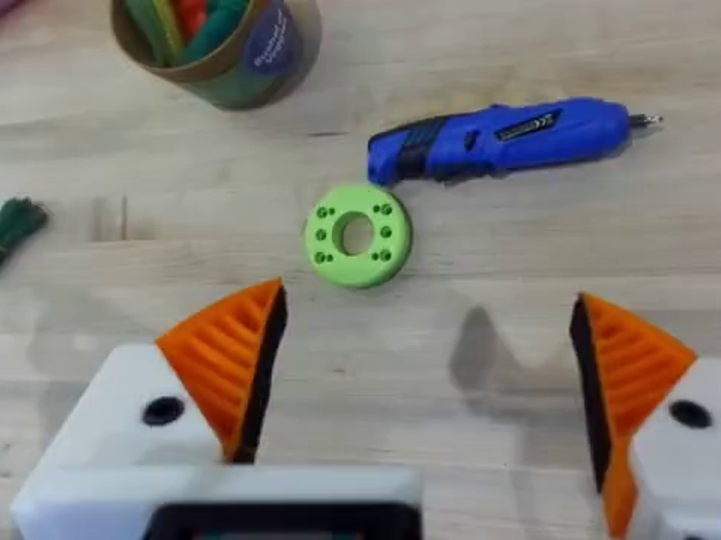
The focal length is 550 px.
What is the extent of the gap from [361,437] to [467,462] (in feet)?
0.292

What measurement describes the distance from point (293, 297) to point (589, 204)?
0.854 ft

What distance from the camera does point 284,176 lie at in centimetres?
51.1

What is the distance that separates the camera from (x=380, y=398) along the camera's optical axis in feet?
1.483

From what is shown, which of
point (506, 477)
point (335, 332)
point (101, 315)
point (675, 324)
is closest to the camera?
point (675, 324)

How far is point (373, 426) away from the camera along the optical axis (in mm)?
451

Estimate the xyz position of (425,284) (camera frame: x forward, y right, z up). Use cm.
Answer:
(45.2, 5.4, -1.2)

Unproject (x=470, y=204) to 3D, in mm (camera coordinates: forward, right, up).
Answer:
(447, 91, 54)

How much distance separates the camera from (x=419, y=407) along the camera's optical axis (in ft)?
1.443

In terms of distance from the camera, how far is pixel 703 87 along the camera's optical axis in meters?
0.398

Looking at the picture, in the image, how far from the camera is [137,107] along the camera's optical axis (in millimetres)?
581

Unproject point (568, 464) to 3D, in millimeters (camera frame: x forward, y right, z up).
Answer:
(396, 154, -144)

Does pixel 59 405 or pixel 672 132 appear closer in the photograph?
pixel 672 132

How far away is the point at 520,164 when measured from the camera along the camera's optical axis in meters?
0.413

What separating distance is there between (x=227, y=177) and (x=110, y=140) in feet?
0.488

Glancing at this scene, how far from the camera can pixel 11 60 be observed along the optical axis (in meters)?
0.653

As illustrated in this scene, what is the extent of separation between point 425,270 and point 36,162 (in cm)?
44.5

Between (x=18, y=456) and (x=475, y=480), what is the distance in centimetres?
44.4

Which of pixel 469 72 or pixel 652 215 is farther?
pixel 469 72

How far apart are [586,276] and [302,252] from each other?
0.241m

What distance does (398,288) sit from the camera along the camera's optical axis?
45.9cm

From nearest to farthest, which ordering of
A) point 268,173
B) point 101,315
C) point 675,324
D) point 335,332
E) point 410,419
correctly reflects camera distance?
point 675,324 < point 410,419 < point 335,332 < point 268,173 < point 101,315

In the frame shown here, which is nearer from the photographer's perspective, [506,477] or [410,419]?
[506,477]
